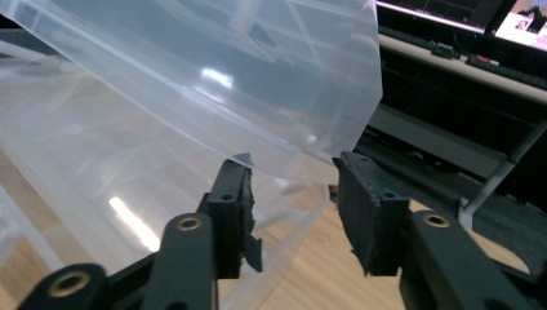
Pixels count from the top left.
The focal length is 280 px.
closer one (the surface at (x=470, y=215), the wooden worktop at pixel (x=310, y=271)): the wooden worktop at pixel (x=310, y=271)
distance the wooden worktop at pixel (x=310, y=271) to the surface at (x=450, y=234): 0.248 m
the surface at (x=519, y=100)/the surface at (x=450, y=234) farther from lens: the surface at (x=519, y=100)
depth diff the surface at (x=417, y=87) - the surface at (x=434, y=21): 0.355 m
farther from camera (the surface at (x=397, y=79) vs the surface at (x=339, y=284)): the surface at (x=397, y=79)
